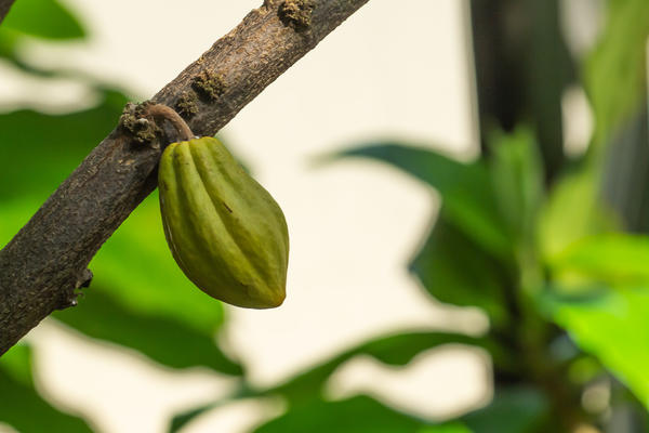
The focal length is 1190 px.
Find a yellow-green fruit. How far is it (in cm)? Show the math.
Position in the image: (223, 224)
Edge pixels: (175, 144), (270, 306)
Span in pixels = √((270 − 175)² + (306 − 144)²) = 188 px
Physical span ≈ 13.7 cm
Depth = focal length × physical span / span in pixels = 1190 × 13.7 / 188 = 86.7 cm
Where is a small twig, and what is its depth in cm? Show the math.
Position in the image: (171, 119)
Edge pixels: (149, 105), (193, 136)
Span in pixels = √((193 − 149)² + (136 − 105)²) = 54 px
Physical span ≈ 3.9 cm
Depth = focal length × physical span / span in pixels = 1190 × 3.9 / 54 = 85.9 cm
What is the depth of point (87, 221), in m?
0.87
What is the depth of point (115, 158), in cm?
88.0
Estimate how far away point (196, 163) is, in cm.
85.4
